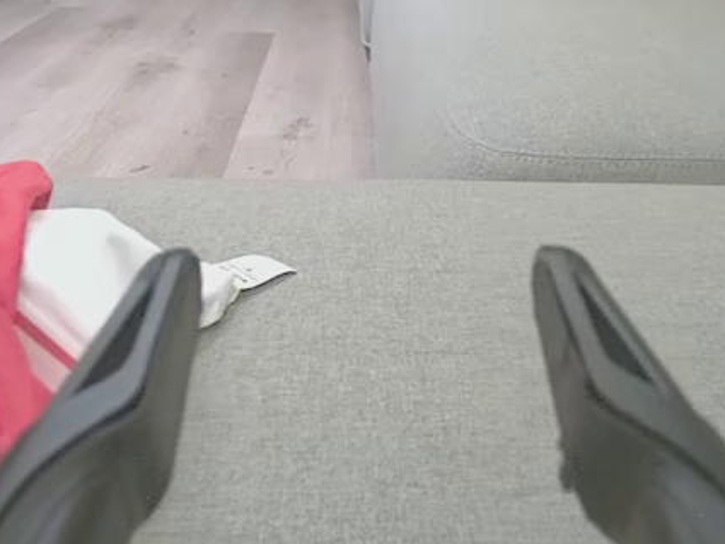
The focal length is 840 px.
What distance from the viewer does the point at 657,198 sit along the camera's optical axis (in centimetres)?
45.3

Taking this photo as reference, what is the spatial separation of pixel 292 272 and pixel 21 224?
121 mm

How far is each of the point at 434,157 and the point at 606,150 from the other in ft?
0.47

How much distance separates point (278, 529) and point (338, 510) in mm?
18

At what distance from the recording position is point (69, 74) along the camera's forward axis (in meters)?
1.94

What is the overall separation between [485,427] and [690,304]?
0.392 ft

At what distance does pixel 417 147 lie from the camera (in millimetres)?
765

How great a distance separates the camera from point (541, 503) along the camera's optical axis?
0.815 feet

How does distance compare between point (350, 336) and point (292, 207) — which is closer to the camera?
point (350, 336)

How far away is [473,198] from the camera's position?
452mm

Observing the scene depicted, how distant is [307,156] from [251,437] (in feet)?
4.21

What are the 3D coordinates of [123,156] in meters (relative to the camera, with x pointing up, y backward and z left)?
(0.210, -1.496, 0.430)

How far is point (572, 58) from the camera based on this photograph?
78.1 cm

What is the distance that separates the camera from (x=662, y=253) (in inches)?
15.20

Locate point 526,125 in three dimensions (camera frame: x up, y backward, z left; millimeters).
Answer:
(120, -672, -133)

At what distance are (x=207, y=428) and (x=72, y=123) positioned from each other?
1.50 meters

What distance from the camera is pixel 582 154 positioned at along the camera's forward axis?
644mm

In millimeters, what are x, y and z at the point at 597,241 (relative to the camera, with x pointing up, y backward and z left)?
(15, -396, -112)

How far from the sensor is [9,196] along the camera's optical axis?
0.30 m
